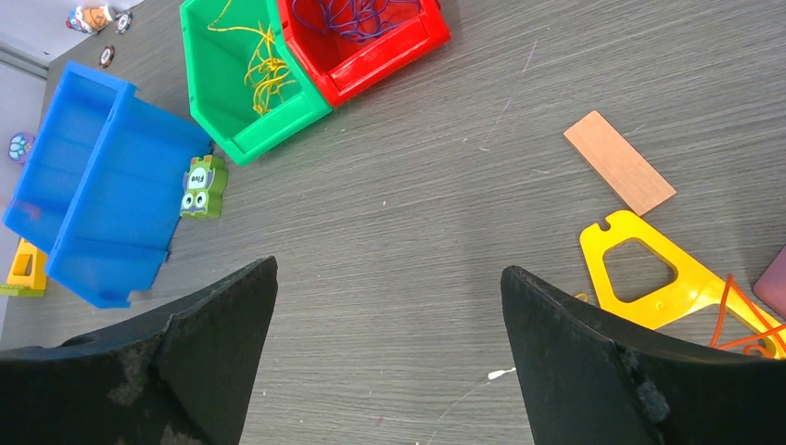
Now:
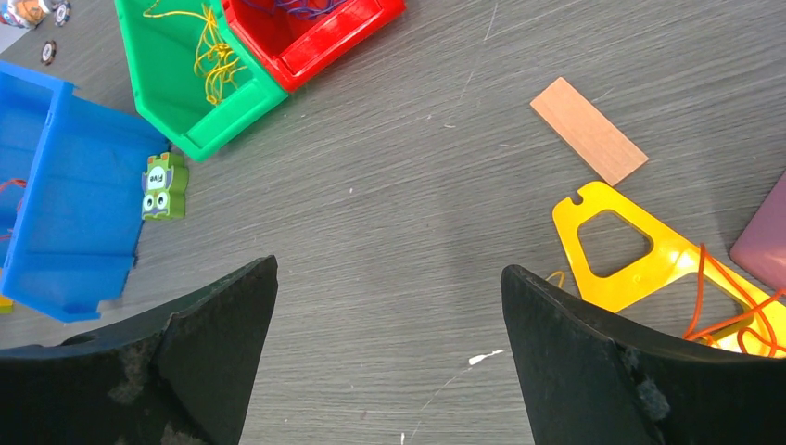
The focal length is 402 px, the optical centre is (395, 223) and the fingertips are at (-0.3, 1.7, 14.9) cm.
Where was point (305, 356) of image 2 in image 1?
[326, 359]
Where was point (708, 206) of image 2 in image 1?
[733, 241]
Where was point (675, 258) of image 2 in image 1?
[698, 288]
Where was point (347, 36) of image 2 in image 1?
[393, 59]
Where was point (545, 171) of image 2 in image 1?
[574, 198]
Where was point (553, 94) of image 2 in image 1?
[587, 125]
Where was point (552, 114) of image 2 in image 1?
[585, 144]
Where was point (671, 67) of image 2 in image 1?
[702, 108]
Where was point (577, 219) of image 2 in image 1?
[604, 245]
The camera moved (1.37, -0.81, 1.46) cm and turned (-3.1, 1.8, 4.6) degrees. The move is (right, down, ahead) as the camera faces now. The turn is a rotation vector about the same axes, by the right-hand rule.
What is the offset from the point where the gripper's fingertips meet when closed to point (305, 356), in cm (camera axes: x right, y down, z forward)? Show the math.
Match in image 1: (326, 359)
Lens distortion: small
Corrected for the turn = (326, 359) rotated by (3.1, -1.8, -4.6) degrees = (324, 341)
Parallax in x = 324 − 305 = 19 px
Pixels from centre = 324 − 395 = -71 px
Depth = (focal length × move right − pixels from centre × move ahead) ÷ parallax = (402 × 1.37 − (-71) × 1.46) ÷ 19 = (550.74 − (-103.66)) ÷ 19 = 654.4 ÷ 19 = 34.4 cm
Right of the camera = (x − centre x) × depth ÷ focal length = (305 − 395) × 34.4 ÷ 402 = -7.7 cm
Down from the camera = (y − centre y) × depth ÷ focal length = (356 − 223) × 34.4 ÷ 402 = 11.4 cm
From the fingertips = (right, down, depth) − fingertips = (-7.7, 11.4, 34.4) − (-0.3, 1.7, 14.9) = (-7.4, 9.7, 19.5) cm
Between the fingers? no
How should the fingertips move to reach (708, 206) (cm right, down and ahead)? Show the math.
Match in image 1: (733, 241)
Lens distortion: small
Corrected for the turn = (733, 241) rotated by (3.1, -1.8, -4.6) degrees = (712, 193)
Parallax in y = 193 − 206 = -13 px
Pixels from centre = 193 − 223 = -30 px
Depth = (focal length × move down − pixels from centre × move ahead) ÷ parallax = (402 × (-0.81) − (-30) × 1.46) ÷ (-13) = (-325.62 − (-43.8)) ÷ (-13) = -281.82 ÷ (-13) = 21.7 cm
Right of the camera ≈ 17.1 cm
Down from the camera ≈ -1.0 cm
From the fingertips = (right, down, depth) − fingertips = (17.1, -1.0, 21.7) − (-0.3, 1.7, 14.9) = (17.4, -2.7, 6.8) cm
Between the fingers? no
